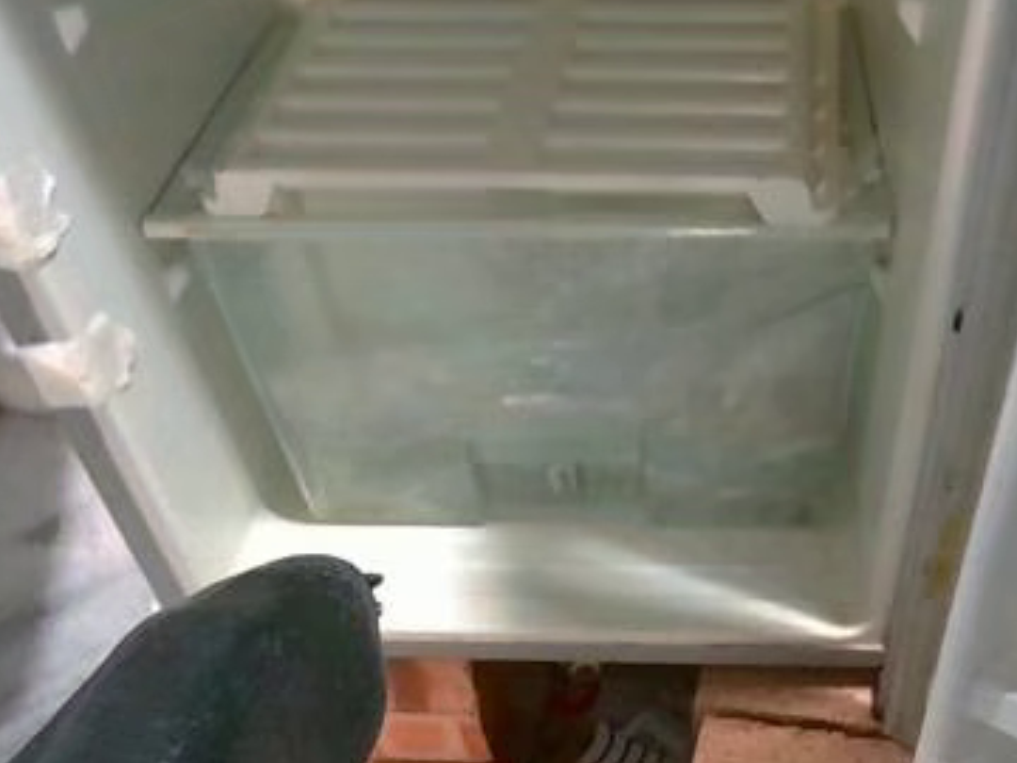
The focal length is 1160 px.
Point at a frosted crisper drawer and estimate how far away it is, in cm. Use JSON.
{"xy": [470, 377], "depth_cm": 64.8}
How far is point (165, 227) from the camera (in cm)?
56.8
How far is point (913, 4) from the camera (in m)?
0.485
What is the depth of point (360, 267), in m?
0.590
